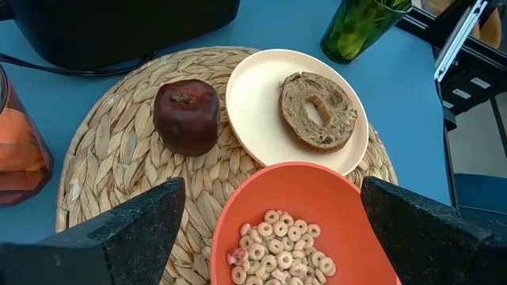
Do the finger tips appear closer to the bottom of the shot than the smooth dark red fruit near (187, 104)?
Yes

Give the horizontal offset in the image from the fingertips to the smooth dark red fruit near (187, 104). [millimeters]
66 mm to the left

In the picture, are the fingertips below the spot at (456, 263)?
No

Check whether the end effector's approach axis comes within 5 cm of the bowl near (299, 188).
No

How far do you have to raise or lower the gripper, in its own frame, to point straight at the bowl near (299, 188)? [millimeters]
63 mm down

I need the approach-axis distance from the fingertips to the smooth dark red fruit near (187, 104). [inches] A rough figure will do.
4 in

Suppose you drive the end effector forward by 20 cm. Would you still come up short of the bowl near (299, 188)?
No

